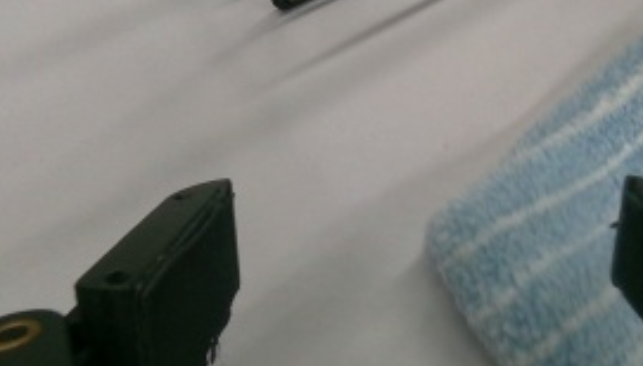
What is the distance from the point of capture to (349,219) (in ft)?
0.504

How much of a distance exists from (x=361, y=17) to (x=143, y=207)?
10.0 centimetres

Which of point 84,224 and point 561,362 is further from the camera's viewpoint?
point 84,224

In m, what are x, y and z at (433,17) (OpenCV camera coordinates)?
(0.042, -0.062, 0.188)

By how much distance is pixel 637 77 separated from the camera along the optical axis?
6.24 inches

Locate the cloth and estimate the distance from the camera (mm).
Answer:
[575, 241], 140 mm

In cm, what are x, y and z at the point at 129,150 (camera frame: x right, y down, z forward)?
(-5.8, -1.0, 16.3)

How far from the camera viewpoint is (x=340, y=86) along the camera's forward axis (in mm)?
174

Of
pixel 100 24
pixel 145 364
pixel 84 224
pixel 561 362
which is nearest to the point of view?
pixel 145 364

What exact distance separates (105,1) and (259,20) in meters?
0.054

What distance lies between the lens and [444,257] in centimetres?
14.3

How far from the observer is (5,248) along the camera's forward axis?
0.150 m

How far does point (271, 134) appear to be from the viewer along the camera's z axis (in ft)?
0.545

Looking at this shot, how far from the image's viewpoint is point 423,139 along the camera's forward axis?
0.543ft

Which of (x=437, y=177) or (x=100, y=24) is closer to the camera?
(x=437, y=177)

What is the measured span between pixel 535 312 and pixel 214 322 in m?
0.087

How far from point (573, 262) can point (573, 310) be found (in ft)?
0.045

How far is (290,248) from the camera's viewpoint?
0.491 feet
